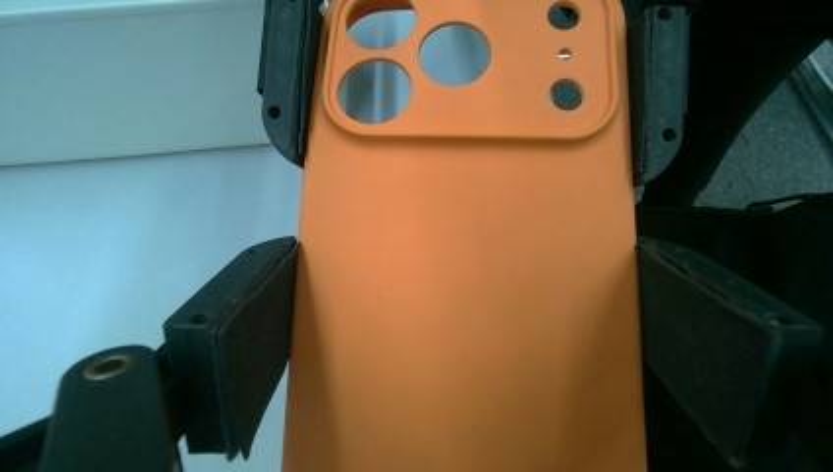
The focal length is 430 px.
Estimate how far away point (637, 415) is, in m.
0.082
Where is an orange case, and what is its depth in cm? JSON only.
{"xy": [466, 368], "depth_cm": 8.4}
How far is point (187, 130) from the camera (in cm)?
22.7
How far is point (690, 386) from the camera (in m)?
0.072
